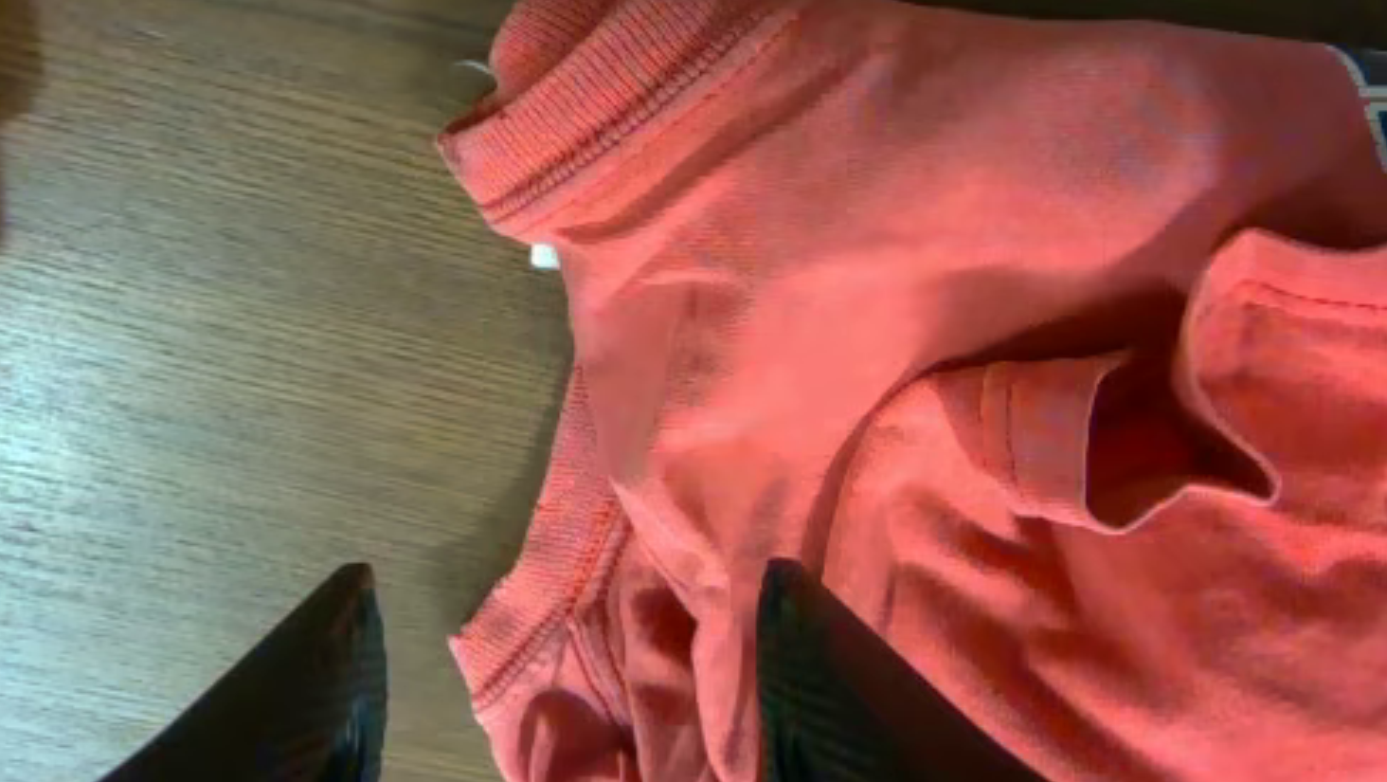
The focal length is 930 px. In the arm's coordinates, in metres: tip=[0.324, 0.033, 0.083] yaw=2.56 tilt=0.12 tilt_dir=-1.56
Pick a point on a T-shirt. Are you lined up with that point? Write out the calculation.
T-shirt: pixel (1024, 280)
Where the gripper would land: (599, 338)
Offset right in the image: about 0.069 m
Offset up in the image: about 0.015 m
Image right, in the arm's axes = (cos(yaw), sin(yaw)) = (cos(2.56), sin(2.56)) = (-0.836, 0.549)
Image up, in the arm's axes = (-sin(yaw), cos(yaw)) = (-0.549, -0.836)
Move = offset right * image right + offset up * image up = 0.069 * (-0.836, 0.549) + 0.015 * (-0.549, -0.836) = (-0.066, 0.025) m
New position = tip + move = (0.324, 0.033) + (-0.066, 0.025) = (0.258, 0.058) m
Distance to move = sqrt((-0.066)^2 + 0.025^2) = 0.071 m
Lined up (within 0.02 m)? 0.071 >= 0.02, so no
